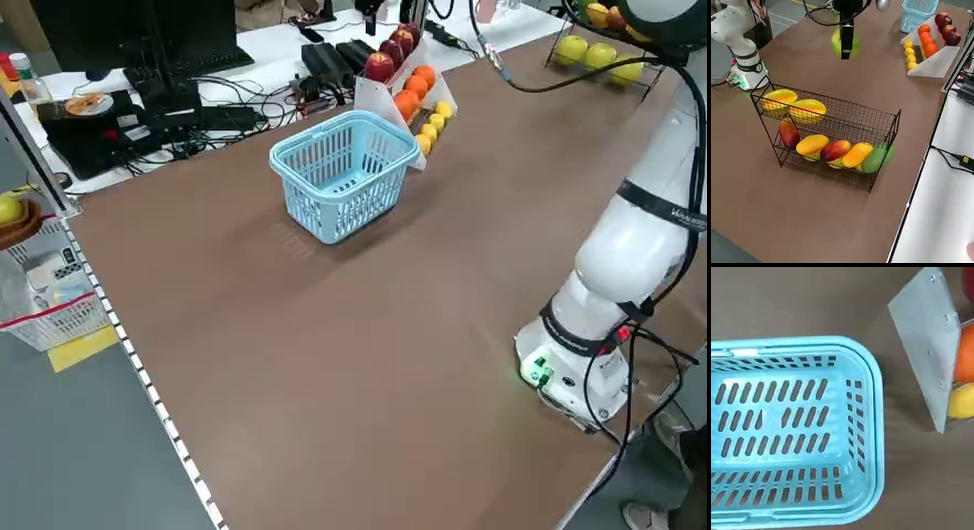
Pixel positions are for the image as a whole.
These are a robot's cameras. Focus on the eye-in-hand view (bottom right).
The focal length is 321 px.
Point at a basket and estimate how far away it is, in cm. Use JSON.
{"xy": [746, 437], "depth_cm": 56.8}
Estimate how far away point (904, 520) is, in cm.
60.2
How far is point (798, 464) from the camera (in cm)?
57.2
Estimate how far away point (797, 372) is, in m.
0.55
